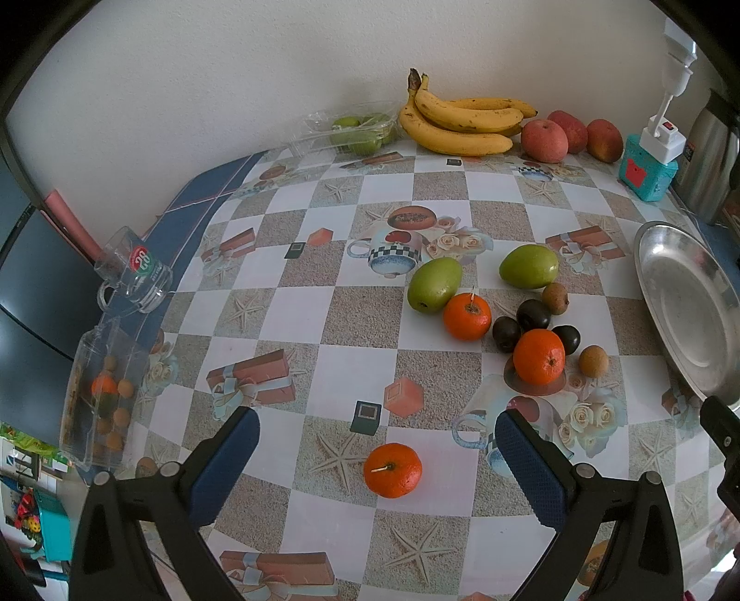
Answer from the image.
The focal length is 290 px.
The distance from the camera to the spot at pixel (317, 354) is twenty-three centimetres.
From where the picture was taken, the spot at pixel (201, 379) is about twenty-four centimetres away.
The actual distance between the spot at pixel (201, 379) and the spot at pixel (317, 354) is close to thirteen centimetres.
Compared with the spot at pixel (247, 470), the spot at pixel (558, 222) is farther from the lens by six centimetres.
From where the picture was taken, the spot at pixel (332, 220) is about thirty-one centimetres away.
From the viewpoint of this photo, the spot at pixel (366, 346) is twenty-three centimetres away.
